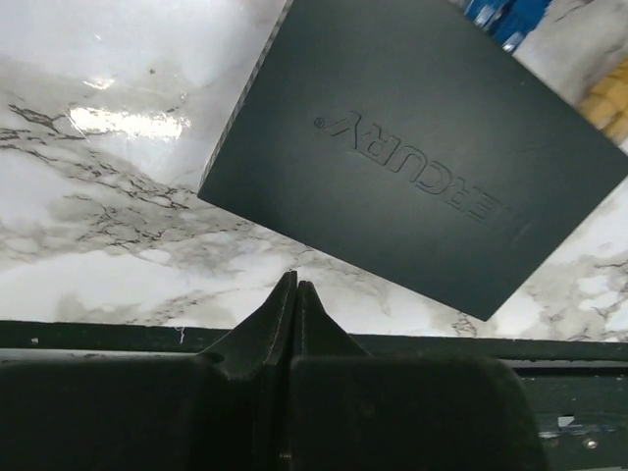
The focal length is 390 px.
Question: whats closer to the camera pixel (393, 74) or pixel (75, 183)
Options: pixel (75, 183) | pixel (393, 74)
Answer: pixel (393, 74)

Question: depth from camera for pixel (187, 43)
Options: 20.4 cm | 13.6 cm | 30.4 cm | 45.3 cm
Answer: 13.6 cm

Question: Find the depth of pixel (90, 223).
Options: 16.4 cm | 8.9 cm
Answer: 16.4 cm

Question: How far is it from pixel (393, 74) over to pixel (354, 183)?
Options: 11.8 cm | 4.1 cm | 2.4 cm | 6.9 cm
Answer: 4.1 cm

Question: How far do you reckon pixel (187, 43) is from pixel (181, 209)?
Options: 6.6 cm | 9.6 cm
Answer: 6.6 cm

